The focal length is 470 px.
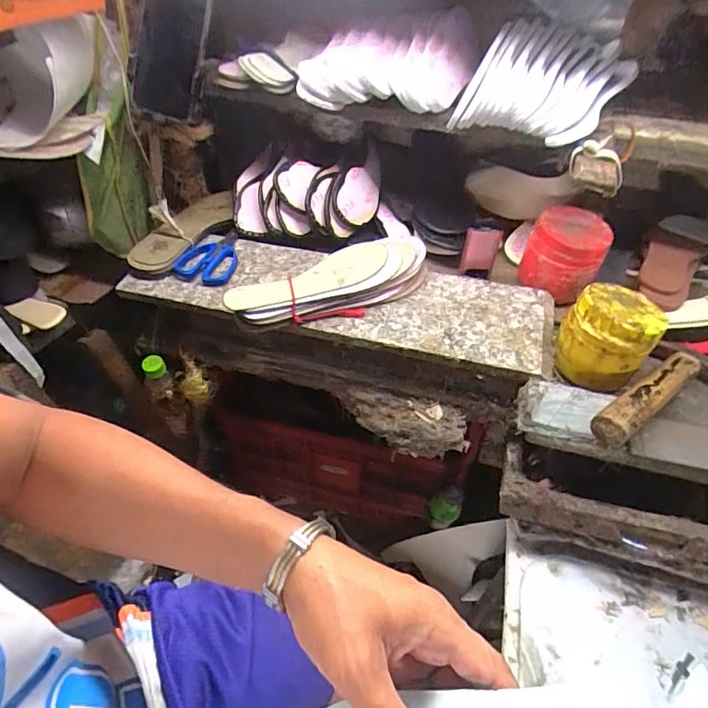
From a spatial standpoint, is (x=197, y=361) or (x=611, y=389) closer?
(x=611, y=389)

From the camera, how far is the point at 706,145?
1.887ft

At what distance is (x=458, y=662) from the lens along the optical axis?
0.258m

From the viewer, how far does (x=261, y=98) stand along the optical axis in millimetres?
676

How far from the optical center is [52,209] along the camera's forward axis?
0.791 metres

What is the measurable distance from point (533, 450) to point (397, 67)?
0.552m

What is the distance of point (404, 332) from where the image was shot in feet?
1.943

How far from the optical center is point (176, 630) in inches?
18.16

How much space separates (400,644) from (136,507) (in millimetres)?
193

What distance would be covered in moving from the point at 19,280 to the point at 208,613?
1.997ft

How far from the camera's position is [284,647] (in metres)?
0.480

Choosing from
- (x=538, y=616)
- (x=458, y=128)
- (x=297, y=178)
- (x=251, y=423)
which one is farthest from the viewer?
(x=251, y=423)

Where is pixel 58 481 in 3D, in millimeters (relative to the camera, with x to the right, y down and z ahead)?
(-205, 89, 329)

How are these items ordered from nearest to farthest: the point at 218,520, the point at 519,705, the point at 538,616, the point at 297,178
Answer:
the point at 218,520
the point at 519,705
the point at 538,616
the point at 297,178

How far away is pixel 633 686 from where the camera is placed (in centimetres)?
48.7

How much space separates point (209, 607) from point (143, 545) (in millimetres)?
199

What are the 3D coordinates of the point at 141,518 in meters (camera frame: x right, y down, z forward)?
(-0.145, 0.112, 0.323)

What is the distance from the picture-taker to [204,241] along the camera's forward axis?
730mm

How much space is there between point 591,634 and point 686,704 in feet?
0.315

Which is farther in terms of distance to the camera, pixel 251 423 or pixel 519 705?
pixel 251 423

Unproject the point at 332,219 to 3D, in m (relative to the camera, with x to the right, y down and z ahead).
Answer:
(-0.031, -0.194, 0.686)

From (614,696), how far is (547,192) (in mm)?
629

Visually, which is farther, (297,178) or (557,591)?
(297,178)
